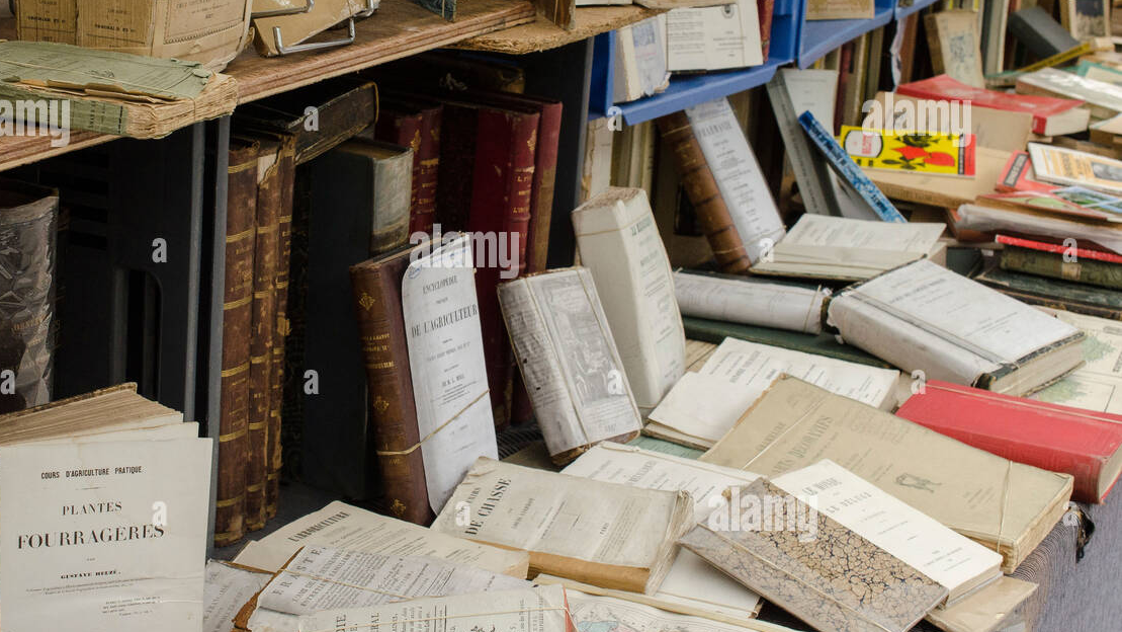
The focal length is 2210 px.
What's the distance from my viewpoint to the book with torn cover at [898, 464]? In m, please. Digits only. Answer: 1.75
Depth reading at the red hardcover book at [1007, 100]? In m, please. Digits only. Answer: 2.81
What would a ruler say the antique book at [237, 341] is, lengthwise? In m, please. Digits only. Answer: 0.29
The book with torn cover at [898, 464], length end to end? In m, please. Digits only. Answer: 0.26
